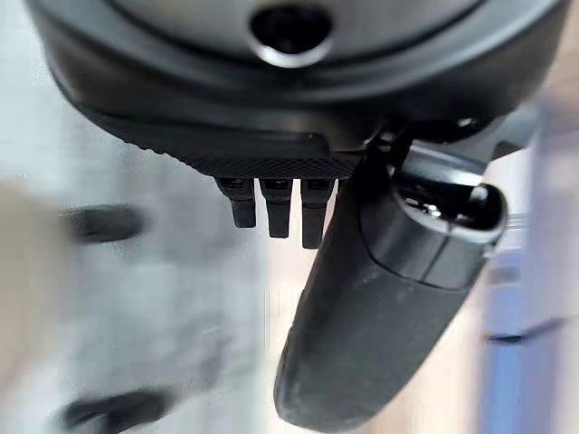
Query: Is the point at (346,238) set back farther from the camera than the point at (273,213)?
Result: No
Query: Check whether the distance from the camera to the point at (469,221) exceeds 4 cm.
Result: Yes
Query: Which is the closer of the two, the point at (139,223) or the point at (247,259)?
Result: The point at (139,223)
